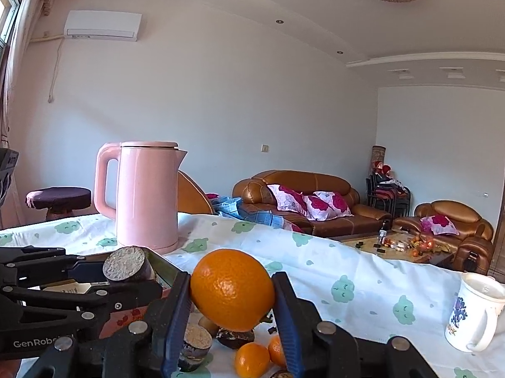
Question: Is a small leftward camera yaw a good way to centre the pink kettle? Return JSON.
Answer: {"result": "yes"}

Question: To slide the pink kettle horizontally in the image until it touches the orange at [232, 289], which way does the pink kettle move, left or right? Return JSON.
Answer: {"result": "right"}

